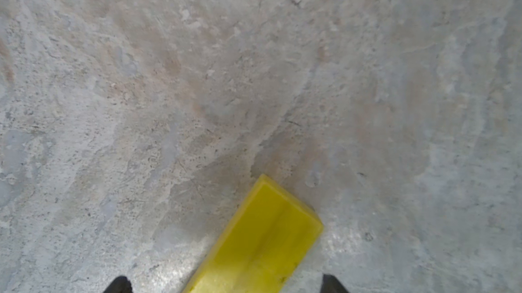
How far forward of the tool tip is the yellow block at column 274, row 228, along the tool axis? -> About 28 millimetres
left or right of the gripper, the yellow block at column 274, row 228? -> Right
